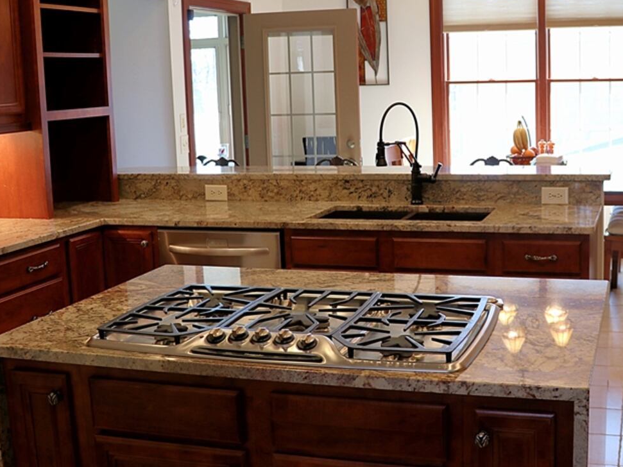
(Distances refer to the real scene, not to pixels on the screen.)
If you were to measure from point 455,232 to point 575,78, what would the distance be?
4002 mm

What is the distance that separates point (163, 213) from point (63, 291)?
61 cm

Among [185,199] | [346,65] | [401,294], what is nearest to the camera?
[401,294]

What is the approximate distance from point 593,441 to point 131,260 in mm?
2675

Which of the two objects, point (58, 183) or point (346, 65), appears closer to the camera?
point (58, 183)

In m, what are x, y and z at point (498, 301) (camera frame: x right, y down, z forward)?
(0.48, 0.18, 2.32)

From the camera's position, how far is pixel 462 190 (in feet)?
14.0

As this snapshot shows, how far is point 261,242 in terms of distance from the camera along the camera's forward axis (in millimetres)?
4002

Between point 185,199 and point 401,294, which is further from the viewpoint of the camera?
point 185,199

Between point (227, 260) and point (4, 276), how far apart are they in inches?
36.8

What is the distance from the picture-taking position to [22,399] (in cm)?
227

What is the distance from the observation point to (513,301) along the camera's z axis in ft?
7.94

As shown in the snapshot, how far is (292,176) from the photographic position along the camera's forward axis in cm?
457

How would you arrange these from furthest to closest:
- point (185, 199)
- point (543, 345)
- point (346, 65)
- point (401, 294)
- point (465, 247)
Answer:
point (346, 65) > point (185, 199) > point (465, 247) > point (401, 294) > point (543, 345)

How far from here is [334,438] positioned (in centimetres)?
199

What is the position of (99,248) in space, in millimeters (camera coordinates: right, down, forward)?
(-979, 69, 4242)

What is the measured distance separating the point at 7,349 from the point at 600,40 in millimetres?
6068

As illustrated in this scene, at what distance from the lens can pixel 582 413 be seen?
1769 mm

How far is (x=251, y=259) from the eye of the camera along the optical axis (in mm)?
4010

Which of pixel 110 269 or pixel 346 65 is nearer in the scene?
pixel 110 269

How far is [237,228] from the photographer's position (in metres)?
4.02

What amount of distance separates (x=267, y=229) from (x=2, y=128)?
1.25m

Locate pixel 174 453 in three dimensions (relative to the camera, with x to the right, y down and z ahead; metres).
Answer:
(-0.32, 0.51, 2.14)
